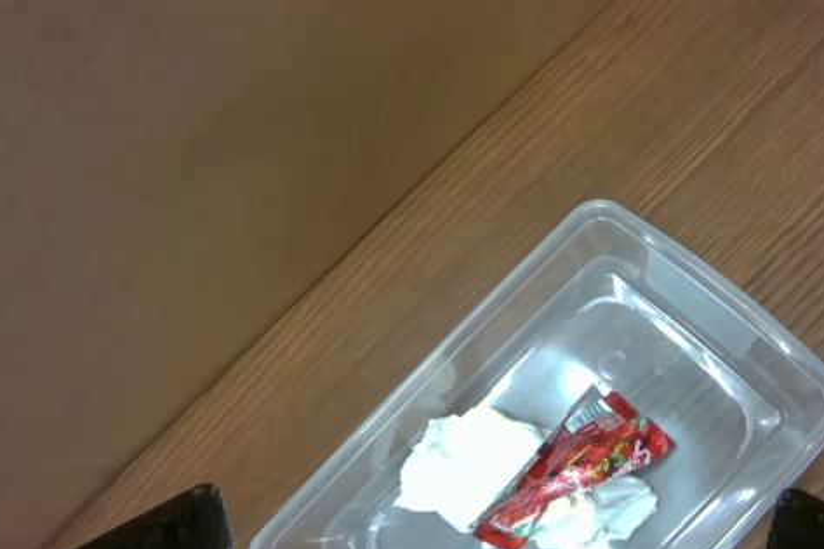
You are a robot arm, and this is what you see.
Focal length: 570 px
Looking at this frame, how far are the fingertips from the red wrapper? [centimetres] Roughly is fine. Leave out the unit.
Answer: 28
